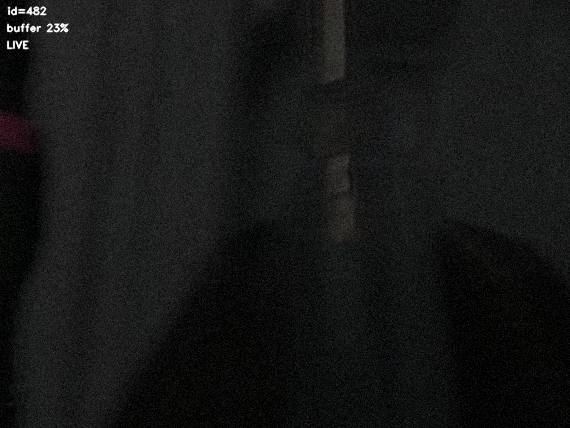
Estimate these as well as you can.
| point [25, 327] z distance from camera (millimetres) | 98 |
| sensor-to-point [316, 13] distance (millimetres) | 107 |
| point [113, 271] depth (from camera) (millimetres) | 97 |
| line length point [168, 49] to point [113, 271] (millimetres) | 28 |
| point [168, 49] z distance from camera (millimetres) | 98 |
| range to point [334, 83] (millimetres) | 107 |
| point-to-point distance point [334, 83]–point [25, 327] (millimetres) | 50 |
